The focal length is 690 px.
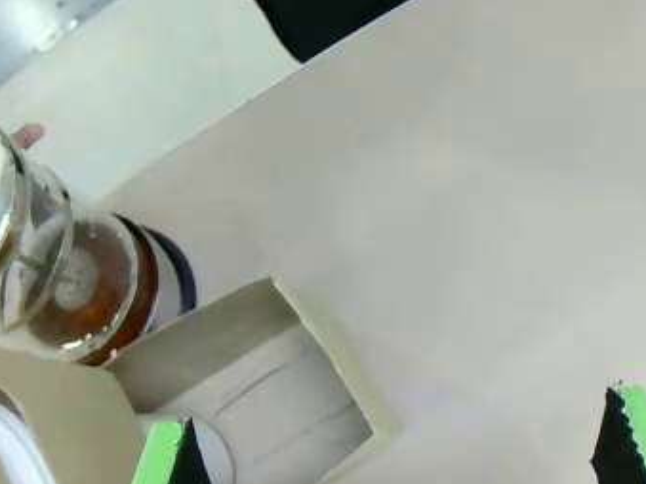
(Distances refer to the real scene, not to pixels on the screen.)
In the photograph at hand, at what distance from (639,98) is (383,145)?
0.16 meters

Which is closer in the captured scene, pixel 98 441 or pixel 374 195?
pixel 98 441

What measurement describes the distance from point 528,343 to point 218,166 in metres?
0.21

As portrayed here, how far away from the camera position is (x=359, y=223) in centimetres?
39.3

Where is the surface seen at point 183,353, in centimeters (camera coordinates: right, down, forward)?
(-7.2, 5.7, 34.8)

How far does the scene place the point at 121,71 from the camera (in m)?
1.61

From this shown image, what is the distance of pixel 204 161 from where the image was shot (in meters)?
0.43

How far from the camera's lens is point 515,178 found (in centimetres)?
38.0

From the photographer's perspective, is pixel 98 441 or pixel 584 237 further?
pixel 584 237

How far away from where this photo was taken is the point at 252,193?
0.41 metres

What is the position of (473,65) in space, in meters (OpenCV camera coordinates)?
(0.091, -0.108, 0.407)

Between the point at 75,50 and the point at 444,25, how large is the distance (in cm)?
149.2

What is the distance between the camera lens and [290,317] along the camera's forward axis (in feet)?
1.21

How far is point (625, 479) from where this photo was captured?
0.375ft

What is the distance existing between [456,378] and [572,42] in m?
0.22

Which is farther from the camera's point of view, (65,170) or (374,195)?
(65,170)

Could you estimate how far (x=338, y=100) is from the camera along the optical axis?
16.56 inches
